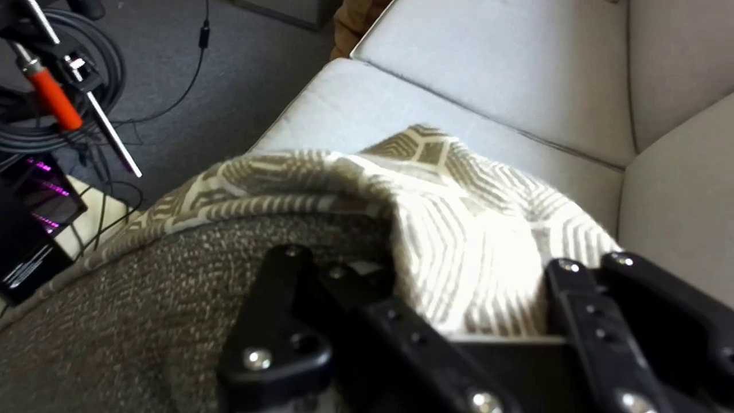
1. Compute the depth of the surface at x=702, y=172 in camera coordinates. Use centimeters.
57.9
2. Distance from camera: which is greater, the surface at x=180, y=57 or the surface at x=116, y=183?
surface at x=180, y=57
3. Compared with the surface at x=342, y=104, is the surface at x=505, y=30 farther from the camera? True or false?
True.
4. Quick sanity check: the surface at x=666, y=240 more than 40 centimetres out from the camera? True or false?
True.
5. In this photo, does the surface at x=643, y=34 lie less than 200 centimetres from the point the shot was taken from? True or false?
True.
